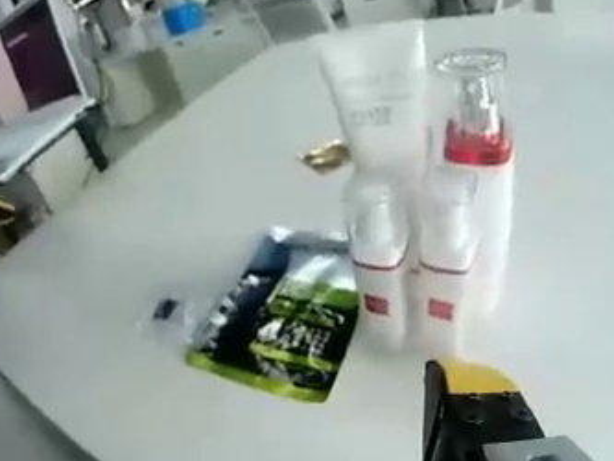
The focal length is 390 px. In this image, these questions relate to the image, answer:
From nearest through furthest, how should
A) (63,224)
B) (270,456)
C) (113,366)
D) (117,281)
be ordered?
(270,456), (113,366), (117,281), (63,224)

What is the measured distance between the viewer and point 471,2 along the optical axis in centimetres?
279.0

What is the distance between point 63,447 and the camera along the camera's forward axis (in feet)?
0.743

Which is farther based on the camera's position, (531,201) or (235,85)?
(235,85)

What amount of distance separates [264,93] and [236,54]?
1965 mm

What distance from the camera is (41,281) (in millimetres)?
416

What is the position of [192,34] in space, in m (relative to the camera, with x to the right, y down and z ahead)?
(-0.788, -1.462, 2.547)

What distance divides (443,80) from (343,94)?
0.055m

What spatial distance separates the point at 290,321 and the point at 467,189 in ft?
0.551

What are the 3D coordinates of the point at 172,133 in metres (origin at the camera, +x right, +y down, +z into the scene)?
(-0.269, -0.197, 0.741)

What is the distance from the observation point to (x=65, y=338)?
1.054 ft

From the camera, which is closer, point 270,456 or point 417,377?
point 270,456

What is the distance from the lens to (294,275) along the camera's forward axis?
0.322m

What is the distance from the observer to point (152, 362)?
28.3 centimetres

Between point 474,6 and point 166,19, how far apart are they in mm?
2655

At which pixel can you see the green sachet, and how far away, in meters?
(283, 323), 0.286 meters

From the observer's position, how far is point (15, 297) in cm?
39.6

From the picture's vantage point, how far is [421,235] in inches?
7.41
